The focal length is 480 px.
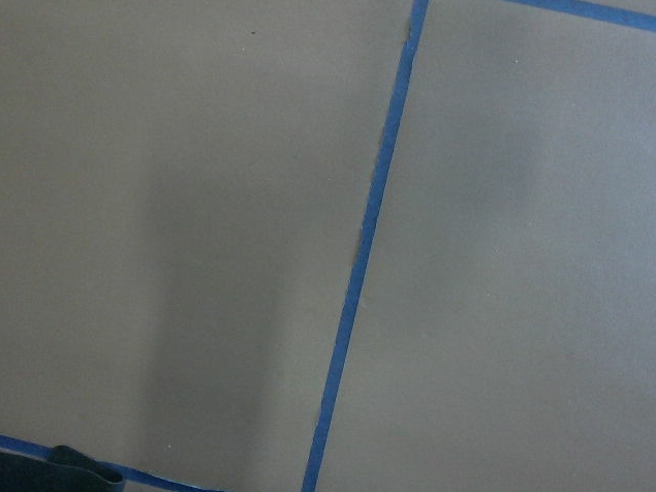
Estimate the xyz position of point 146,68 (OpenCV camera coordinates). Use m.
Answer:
(-0.129, -0.126, 0.338)

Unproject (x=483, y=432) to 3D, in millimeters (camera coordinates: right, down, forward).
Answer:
(113, 135, 346)

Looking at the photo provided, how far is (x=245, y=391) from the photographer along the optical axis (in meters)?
0.35

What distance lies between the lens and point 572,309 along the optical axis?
1.102ft

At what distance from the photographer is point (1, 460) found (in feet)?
1.18

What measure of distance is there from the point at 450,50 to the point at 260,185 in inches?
6.34

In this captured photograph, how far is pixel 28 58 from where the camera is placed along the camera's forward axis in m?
0.34

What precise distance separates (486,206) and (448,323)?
87mm

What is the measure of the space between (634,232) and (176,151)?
0.33 meters

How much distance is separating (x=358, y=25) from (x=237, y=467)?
331 millimetres

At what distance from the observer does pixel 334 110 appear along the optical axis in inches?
13.14

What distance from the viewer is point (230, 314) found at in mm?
349

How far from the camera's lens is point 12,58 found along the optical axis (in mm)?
342

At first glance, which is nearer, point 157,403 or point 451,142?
point 451,142

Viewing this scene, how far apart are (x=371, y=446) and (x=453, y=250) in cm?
15.5

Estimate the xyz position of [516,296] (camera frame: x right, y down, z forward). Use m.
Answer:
(0.133, 0.035, 0.337)

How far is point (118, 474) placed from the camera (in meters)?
0.36

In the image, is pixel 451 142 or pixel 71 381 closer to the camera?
pixel 451 142

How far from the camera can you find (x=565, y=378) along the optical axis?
34.0cm

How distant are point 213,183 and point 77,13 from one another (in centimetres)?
15.3
